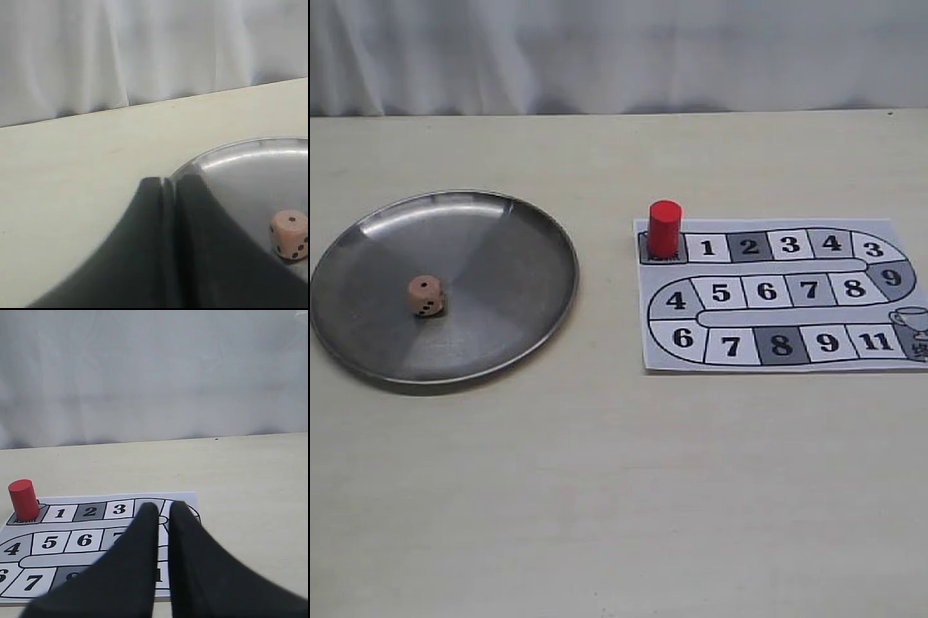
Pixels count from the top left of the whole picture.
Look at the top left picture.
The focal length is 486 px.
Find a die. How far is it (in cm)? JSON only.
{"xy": [291, 235], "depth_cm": 37.6}
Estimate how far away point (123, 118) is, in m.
0.67
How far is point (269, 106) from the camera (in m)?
0.66
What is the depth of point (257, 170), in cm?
50.3
